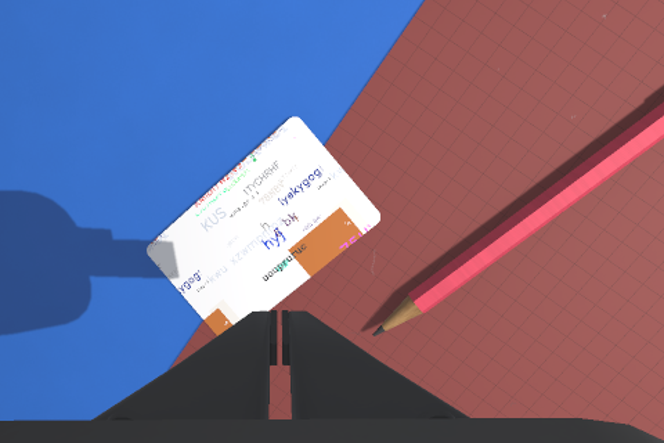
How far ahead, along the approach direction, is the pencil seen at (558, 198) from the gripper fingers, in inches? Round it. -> 3 inches.
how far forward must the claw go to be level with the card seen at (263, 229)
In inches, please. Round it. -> 4 inches.
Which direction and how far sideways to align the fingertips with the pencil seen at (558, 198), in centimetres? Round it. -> Right by 10 centimetres.
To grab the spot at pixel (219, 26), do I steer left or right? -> Left.
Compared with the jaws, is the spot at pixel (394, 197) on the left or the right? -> Right.
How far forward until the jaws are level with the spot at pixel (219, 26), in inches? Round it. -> 4 inches.
